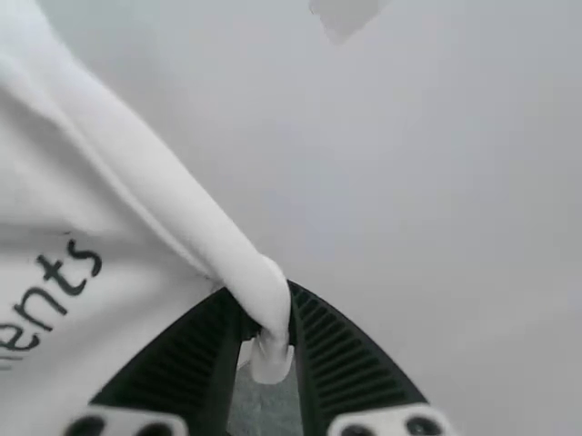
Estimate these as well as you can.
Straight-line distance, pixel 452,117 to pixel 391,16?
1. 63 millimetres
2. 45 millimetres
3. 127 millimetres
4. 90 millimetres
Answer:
3.
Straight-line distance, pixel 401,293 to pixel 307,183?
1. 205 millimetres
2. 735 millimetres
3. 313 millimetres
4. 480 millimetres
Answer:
1.
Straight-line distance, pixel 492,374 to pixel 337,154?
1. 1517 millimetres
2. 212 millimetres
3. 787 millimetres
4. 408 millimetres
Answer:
4.
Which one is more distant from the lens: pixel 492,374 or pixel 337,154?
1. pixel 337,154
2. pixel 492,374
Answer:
2.
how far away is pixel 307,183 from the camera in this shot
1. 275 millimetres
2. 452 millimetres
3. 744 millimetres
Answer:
2.
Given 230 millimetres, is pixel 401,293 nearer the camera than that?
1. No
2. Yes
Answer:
1.
